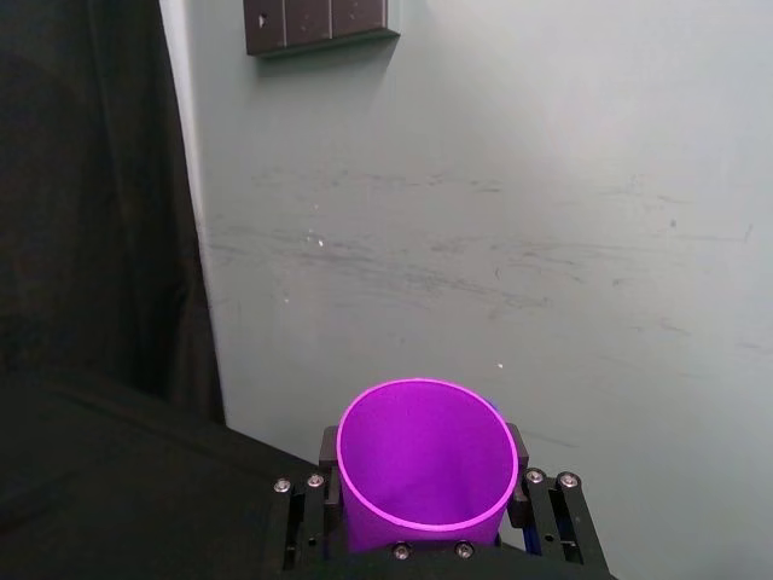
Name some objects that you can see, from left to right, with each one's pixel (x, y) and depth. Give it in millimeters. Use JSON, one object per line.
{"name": "black curtain", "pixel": [100, 267], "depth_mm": 805}
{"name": "dark brown box", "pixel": [265, 19], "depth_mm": 703}

